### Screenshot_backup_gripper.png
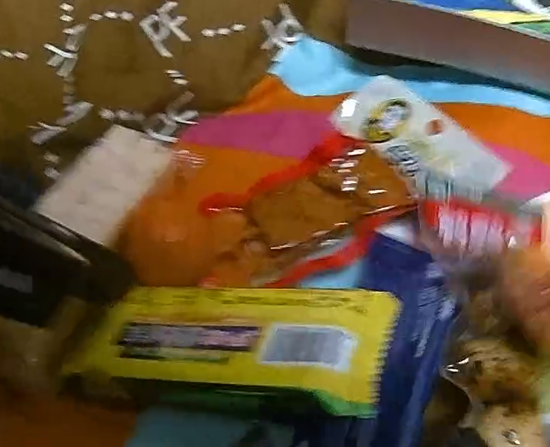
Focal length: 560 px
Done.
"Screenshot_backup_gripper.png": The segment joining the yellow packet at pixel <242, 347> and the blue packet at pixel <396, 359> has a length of 5 centimetres.
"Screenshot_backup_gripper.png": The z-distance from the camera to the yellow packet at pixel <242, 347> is 17 centimetres.
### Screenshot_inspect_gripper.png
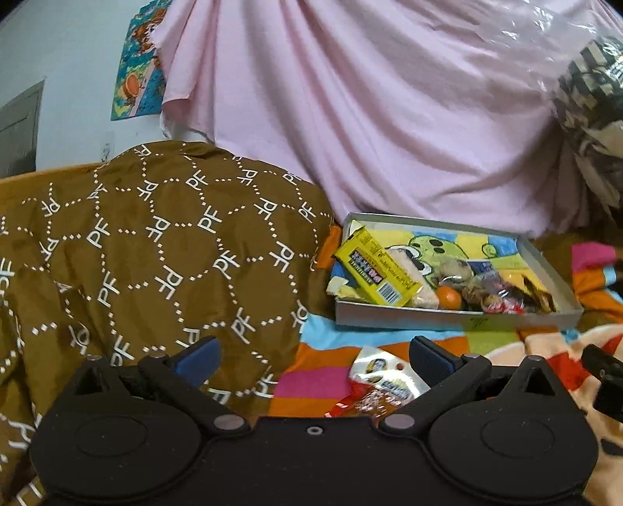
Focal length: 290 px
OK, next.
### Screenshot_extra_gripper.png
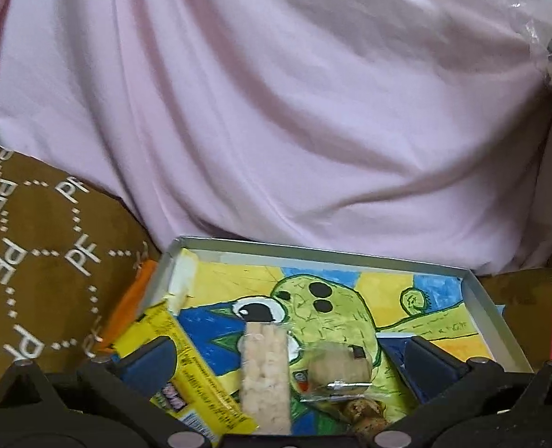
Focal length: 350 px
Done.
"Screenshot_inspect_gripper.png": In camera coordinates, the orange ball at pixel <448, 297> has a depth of 32 centimetres.
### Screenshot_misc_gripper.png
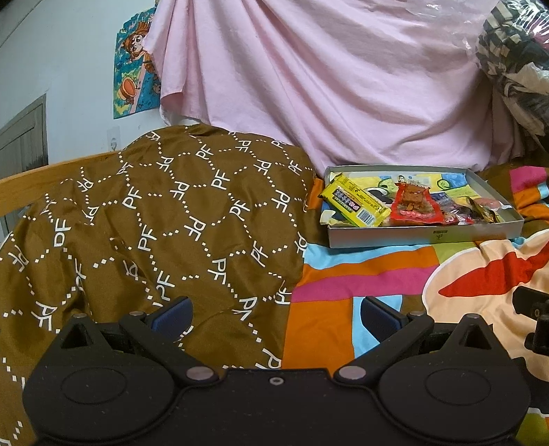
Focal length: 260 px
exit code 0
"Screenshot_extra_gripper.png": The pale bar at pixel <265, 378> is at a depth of 24 centimetres.
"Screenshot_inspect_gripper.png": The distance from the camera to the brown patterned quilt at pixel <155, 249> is 29 centimetres.
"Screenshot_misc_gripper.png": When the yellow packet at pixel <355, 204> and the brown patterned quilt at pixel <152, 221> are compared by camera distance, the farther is the yellow packet.
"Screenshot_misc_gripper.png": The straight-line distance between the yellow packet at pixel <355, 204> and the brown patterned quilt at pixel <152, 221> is 29 centimetres.
